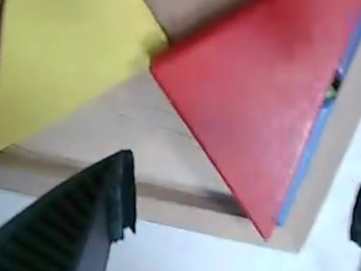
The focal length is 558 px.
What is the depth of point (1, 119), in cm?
17.7
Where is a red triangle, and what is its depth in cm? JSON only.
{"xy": [274, 76], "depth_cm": 16.2}
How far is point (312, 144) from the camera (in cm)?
17.8
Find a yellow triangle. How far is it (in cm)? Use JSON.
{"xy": [59, 22], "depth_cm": 16.0}
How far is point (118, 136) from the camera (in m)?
0.19
